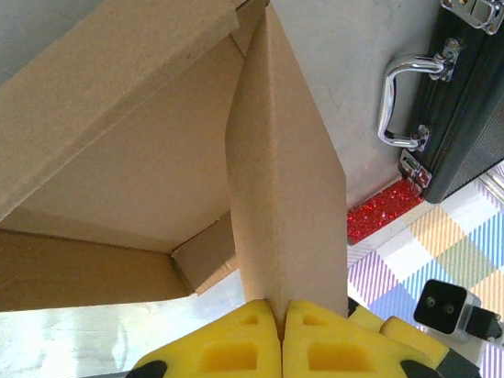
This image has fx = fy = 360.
Which image direction, left or right, takes a centred tool toward the metal handle at (438, 66)?

right

Swiping the metal handle at (438, 66) away from the gripper: right or left, from the camera's view?

right

Suppose the image is cut down the middle and the two halves trade places. Would the part of the box at (165, 161) then sit in the right-hand half?

yes

